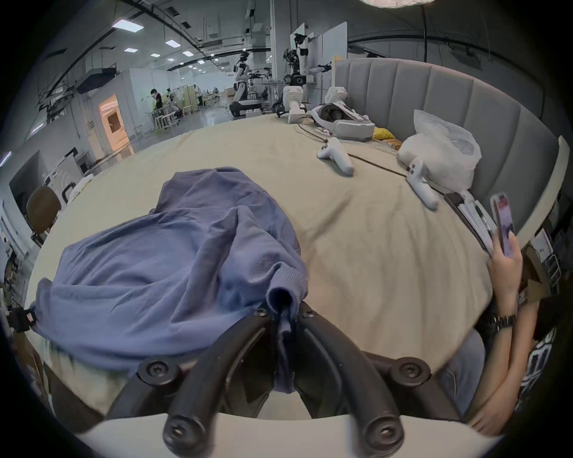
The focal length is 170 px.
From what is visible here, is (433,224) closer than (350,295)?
No

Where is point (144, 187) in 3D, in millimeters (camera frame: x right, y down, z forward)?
(-393, -116, 352)

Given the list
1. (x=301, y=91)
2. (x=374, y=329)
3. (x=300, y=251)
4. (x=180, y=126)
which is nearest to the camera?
(x=374, y=329)

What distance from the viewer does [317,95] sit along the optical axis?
9.057ft

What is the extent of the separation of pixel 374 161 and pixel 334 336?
447 millimetres

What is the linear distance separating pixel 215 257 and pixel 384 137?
67.0cm

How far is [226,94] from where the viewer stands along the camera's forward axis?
4.637 m

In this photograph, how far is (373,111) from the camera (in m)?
0.570

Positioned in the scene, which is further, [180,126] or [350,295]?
[180,126]

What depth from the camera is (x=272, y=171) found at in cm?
34.7

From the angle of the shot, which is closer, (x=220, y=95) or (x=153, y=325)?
(x=153, y=325)

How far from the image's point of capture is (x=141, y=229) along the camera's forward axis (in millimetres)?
201

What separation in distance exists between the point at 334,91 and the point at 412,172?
0.631 metres

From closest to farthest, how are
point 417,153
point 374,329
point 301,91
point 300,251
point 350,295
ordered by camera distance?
point 374,329 → point 350,295 → point 300,251 → point 417,153 → point 301,91

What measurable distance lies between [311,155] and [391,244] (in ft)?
0.973

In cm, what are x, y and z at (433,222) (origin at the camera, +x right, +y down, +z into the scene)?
(27.3, -1.3, 23.8)

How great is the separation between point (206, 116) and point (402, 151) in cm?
541.0

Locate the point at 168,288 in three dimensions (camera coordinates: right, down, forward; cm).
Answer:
(-12.2, 6.1, 14.2)

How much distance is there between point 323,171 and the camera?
0.346m

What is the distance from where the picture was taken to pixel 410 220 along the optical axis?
0.798 ft

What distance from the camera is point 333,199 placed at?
281 mm

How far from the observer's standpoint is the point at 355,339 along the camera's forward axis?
136 millimetres

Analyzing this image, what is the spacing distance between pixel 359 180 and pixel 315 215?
0.493 ft
